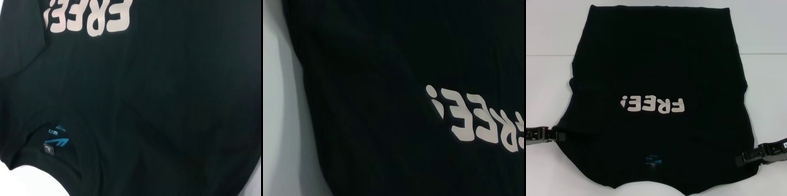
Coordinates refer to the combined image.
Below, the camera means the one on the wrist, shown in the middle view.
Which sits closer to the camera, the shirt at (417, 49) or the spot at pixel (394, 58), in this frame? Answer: The spot at pixel (394, 58)
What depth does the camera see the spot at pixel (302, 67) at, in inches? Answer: 10.0 in
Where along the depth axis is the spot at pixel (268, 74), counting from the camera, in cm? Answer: 23.2 cm
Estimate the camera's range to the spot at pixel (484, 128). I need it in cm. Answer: 37.8 cm
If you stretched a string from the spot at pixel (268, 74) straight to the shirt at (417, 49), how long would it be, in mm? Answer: 168 mm
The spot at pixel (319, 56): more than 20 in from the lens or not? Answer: No
